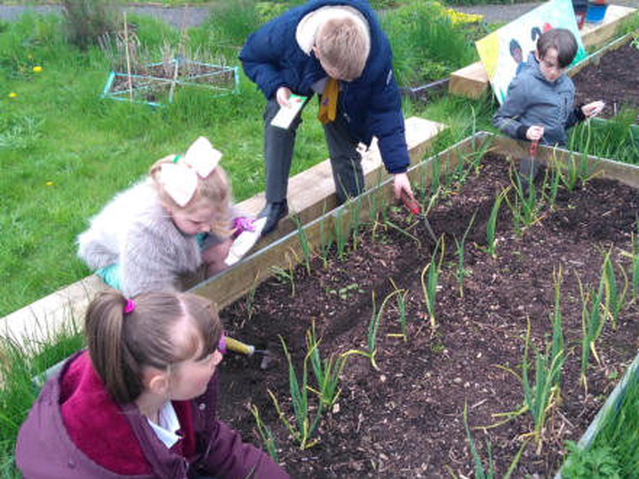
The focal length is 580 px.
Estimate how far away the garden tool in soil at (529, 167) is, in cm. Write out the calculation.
Endpoints: (536, 142), (524, 191)
True size: about 29.8 cm
Apparent size = sqrt((536 - 524)^2 + (191 - 142)^2) = 50 px
Distance = focal length * true size / apparent size = 580 * 29.8 / 50 = 345.7 cm
